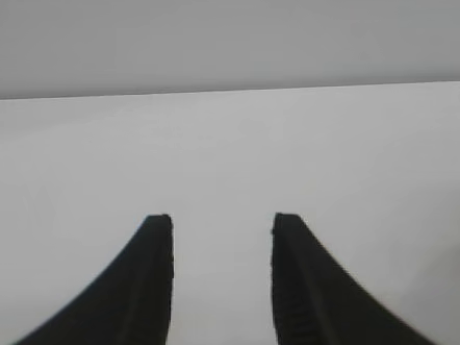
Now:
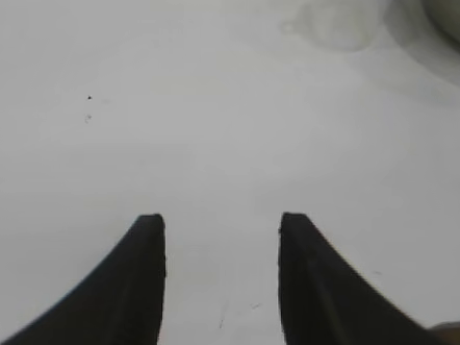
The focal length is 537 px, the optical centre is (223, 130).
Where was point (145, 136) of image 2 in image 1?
out of view
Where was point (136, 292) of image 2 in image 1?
on the gripper
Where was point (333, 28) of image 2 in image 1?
out of view
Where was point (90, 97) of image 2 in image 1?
out of view
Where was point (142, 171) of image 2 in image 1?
out of view
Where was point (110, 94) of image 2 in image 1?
out of view
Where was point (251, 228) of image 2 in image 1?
out of view
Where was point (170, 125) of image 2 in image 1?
out of view
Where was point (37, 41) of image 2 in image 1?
out of view
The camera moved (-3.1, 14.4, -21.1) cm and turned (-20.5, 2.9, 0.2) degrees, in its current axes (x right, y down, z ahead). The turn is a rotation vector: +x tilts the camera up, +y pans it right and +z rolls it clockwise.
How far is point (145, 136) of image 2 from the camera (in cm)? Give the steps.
In image 1: out of view, so can't triangulate
Depth ≈ 40.8 cm
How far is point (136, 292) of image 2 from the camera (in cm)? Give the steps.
In image 1: it moves with the camera, so can't triangulate
Depth ≈ 8.9 cm
